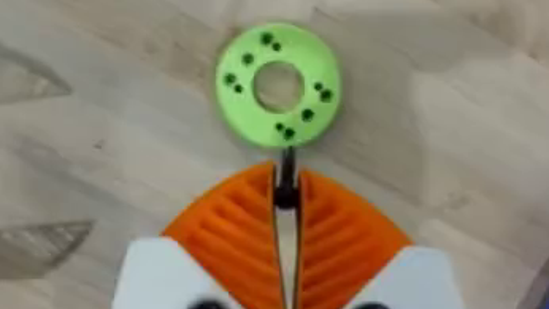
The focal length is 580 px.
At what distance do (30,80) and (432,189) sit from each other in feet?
1.019

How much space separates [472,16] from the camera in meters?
0.416

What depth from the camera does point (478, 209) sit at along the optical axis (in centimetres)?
44.4

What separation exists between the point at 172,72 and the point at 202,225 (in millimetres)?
275

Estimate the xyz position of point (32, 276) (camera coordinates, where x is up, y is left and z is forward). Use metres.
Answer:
(-0.097, 0.192, 0.458)

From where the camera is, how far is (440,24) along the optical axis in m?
0.418

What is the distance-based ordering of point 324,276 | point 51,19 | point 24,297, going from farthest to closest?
point 24,297
point 51,19
point 324,276

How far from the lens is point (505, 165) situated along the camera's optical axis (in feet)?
1.435

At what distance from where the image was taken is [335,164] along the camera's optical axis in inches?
17.25

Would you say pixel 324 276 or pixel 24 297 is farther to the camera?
pixel 24 297

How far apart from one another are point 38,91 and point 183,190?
12.9 centimetres

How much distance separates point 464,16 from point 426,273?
312 mm

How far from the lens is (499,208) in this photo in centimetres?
44.4

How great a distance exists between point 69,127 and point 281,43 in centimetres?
17.1

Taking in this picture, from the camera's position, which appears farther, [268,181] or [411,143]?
[411,143]

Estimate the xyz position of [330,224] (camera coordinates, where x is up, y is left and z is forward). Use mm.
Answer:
(-21, -17, 171)

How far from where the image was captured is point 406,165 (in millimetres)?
438

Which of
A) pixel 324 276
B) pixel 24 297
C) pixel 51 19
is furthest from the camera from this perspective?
pixel 24 297

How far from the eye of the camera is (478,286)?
17.96 inches

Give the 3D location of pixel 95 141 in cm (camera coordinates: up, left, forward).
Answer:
(0.9, 13.4, 43.6)

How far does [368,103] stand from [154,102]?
15.8 cm

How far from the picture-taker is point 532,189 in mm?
441

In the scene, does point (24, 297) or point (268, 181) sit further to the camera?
point (24, 297)
